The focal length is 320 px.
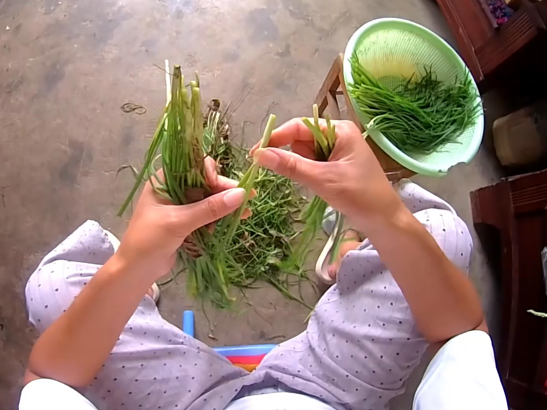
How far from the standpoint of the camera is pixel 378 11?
102.5 centimetres

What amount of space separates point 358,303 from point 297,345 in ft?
0.559

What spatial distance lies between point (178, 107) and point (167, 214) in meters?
0.085

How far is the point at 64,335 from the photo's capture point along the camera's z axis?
0.253m

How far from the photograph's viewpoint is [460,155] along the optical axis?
532mm

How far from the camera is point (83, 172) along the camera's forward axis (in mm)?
800

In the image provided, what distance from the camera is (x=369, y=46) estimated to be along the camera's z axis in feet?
1.910

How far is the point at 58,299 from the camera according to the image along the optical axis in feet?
1.015

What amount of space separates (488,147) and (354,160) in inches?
47.59

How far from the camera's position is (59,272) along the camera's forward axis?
0.336 metres

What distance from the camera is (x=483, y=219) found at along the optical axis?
0.922m

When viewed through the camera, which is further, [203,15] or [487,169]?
[487,169]

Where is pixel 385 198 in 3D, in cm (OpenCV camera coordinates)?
(9.0, -0.4, 24.1)

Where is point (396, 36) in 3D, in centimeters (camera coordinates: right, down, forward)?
(28.8, -35.3, 58.8)

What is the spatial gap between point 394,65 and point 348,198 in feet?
1.824

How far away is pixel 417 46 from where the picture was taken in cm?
60.0

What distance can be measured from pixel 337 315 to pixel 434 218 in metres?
0.219

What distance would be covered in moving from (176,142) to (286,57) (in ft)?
2.678

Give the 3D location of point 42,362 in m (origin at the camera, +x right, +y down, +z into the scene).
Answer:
(-0.242, 0.186, 0.250)
